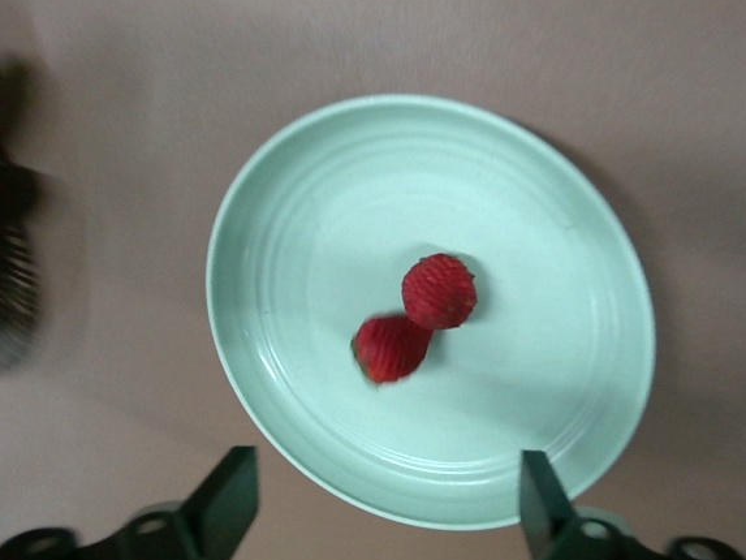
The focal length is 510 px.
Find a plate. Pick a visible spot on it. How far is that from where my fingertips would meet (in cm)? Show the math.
Where the fingertips would meet: pixel (389, 484), depth ~ 16.4 cm
Plate: pixel (586, 420), depth ~ 21.4 cm
Ahead = object depth - fingertip depth = 21.4 - 16.4 = 5.0 cm
Right of the fingertips ~ 8.1 cm
Down from the fingertips ~ -0.8 cm
Total distance = sqrt(ahead**2 + right**2 + down**2) = sqrt(5.0**2 + 8.1**2 + (-0.8)**2) = 9.6 cm
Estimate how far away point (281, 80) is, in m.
0.221
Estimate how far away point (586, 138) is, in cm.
19.1
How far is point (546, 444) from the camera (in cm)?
22.6
